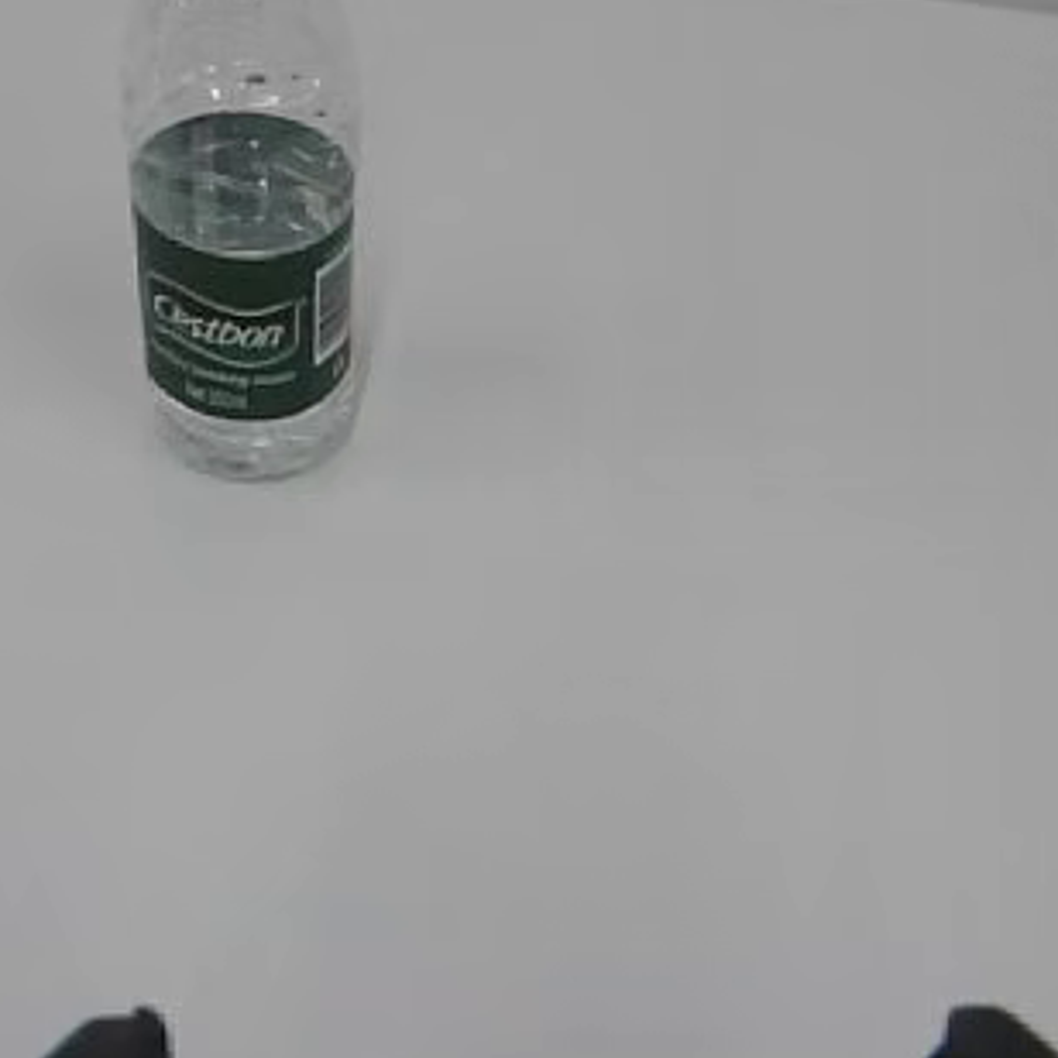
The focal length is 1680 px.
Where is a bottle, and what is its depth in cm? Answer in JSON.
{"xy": [238, 87], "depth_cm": 39.5}
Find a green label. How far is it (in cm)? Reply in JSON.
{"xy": [245, 331], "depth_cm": 43.2}
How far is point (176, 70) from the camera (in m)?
0.393
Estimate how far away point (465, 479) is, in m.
0.487
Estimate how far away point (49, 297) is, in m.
0.511
